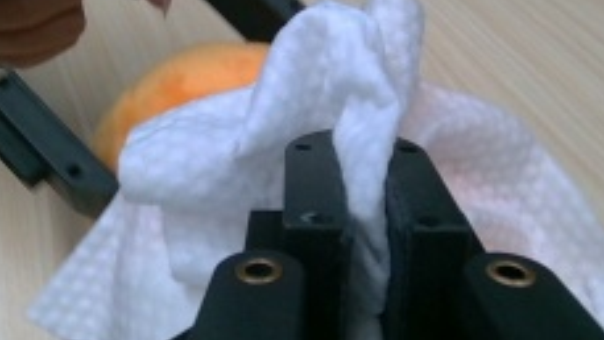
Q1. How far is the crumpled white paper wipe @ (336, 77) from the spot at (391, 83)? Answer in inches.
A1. About 0.4 inches apart.

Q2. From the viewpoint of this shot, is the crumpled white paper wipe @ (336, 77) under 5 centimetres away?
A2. no

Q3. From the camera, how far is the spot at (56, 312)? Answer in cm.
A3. The depth is 13.5 centimetres.

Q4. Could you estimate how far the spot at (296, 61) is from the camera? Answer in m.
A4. Somewhere near 0.108 metres.

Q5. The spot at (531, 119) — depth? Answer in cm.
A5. Looks like 28.8 centimetres.

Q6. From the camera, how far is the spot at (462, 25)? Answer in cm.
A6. Maybe 33.7 centimetres.

